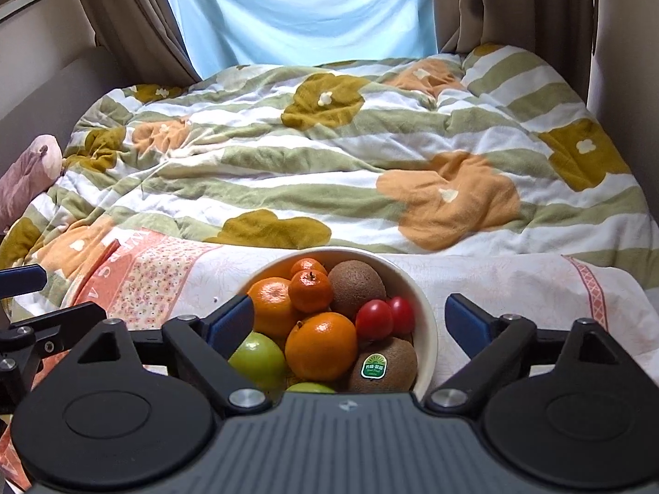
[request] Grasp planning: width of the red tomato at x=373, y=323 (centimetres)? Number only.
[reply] 3.0
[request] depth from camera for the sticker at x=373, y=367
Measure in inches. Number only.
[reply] 9.4
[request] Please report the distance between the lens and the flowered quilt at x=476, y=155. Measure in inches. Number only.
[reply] 27.7
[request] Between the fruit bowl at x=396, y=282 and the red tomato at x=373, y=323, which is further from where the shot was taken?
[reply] fruit bowl
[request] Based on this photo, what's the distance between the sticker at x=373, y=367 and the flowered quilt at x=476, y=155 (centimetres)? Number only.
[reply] 58.9
